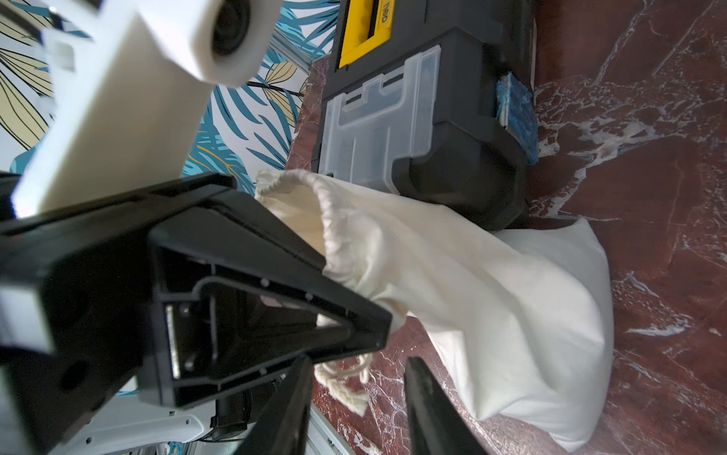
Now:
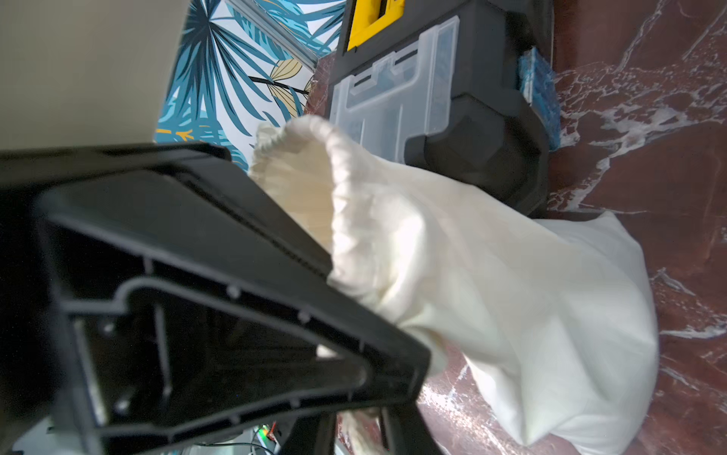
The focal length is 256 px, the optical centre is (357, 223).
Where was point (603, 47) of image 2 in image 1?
[581, 61]
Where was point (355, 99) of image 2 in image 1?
[347, 116]
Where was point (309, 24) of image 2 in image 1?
[303, 28]
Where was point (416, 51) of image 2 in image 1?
[402, 76]
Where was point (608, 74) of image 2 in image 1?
[585, 87]
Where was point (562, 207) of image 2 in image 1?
[543, 214]
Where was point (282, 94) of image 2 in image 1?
[277, 97]
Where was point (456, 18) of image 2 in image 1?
[437, 47]
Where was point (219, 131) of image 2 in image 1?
[215, 136]
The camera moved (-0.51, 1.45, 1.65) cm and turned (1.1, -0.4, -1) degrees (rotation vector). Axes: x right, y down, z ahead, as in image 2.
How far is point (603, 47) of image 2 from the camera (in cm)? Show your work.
Match in image 1: (581, 61)
Lens distortion: small, but non-square pixels can throw off triangulation
Depth ~ 27.0 cm
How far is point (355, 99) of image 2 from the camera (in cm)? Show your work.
Match in image 1: (347, 116)
Lens distortion: small, but non-square pixels can throw off triangulation
Depth ~ 24.0 cm
